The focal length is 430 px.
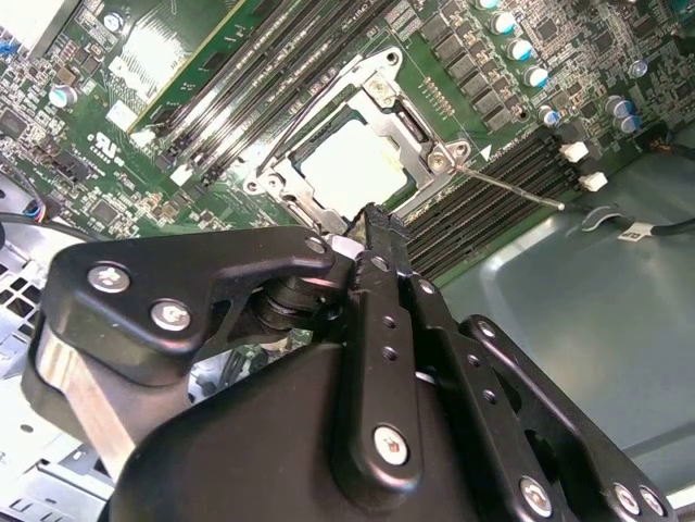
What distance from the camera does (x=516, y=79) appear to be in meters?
0.198

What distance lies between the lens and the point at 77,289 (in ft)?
0.214

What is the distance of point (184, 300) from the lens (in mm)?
74

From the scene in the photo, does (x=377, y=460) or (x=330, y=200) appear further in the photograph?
(x=330, y=200)

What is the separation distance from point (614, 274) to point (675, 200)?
42mm

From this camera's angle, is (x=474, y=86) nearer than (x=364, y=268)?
No

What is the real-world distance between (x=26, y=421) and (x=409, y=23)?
0.258 m

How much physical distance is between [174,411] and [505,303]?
7.40 inches

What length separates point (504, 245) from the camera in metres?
0.245

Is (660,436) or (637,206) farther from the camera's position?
(637,206)

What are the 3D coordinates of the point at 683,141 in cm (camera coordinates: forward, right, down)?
(20.2, 16.0, -5.6)

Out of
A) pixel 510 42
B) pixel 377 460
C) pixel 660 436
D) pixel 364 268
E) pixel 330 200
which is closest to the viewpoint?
pixel 377 460

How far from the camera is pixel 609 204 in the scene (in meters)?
0.213

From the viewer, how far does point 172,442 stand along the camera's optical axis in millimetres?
57

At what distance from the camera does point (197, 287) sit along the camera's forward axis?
3.10 inches

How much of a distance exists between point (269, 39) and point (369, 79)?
4.7 cm

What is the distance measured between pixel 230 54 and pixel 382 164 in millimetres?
85

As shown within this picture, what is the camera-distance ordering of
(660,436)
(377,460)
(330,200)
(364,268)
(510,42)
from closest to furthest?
(377,460) → (364,268) → (660,436) → (510,42) → (330,200)

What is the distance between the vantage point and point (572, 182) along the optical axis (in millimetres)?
217

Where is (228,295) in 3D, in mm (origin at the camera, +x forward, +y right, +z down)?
(90, -24, 8)

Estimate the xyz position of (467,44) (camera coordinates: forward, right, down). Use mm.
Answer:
(189, 54, -95)

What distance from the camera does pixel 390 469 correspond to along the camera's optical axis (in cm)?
6.0

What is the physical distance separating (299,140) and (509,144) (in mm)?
104
